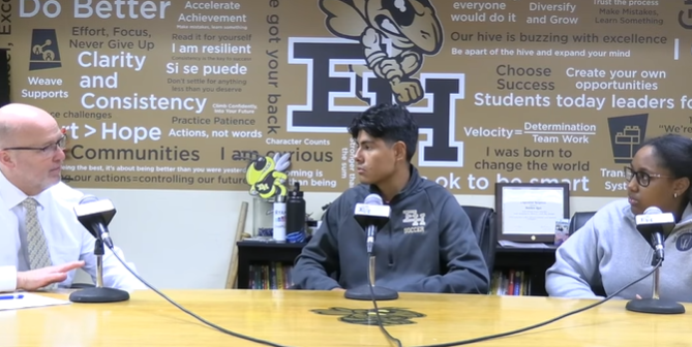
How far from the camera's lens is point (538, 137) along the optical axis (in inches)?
153

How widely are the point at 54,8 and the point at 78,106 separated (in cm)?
57

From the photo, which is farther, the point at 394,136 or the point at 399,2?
the point at 399,2

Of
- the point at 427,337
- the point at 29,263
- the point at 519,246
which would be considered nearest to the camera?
the point at 427,337

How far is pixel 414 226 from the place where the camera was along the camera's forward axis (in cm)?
242

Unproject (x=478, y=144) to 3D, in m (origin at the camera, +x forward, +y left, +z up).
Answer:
(3.88, -0.75, 0.17)

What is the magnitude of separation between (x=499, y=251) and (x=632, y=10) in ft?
5.20

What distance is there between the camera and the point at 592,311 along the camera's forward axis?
1.81 m

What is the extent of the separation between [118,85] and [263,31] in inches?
34.7

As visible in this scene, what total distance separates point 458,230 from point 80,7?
2688 millimetres

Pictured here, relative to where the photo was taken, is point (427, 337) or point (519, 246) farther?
point (519, 246)

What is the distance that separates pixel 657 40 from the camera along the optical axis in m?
3.86

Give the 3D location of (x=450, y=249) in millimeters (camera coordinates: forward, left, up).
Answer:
(2370, -361, -263)

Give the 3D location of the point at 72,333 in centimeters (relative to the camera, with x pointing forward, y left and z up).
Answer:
(137, 54, -32)

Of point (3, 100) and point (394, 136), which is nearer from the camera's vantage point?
point (394, 136)

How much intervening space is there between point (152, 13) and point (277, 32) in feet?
2.37

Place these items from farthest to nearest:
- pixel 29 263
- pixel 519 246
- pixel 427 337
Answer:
pixel 519 246 → pixel 29 263 → pixel 427 337

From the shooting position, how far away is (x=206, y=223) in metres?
3.93

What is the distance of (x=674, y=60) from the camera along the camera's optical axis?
3854 millimetres

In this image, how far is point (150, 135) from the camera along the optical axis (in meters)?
3.92

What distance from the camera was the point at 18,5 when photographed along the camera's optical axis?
3.91 metres

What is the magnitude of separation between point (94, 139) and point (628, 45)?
3070 millimetres

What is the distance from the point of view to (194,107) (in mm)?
3914
